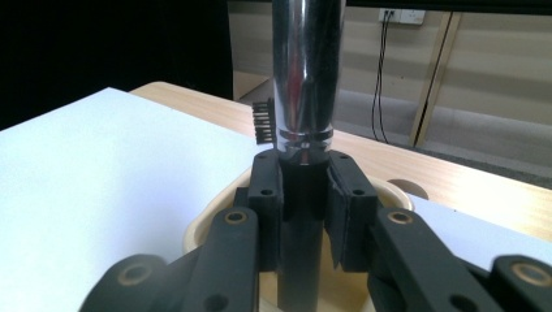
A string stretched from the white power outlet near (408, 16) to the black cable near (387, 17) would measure 80 millimetres.
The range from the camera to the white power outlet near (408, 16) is 1121 millimetres.
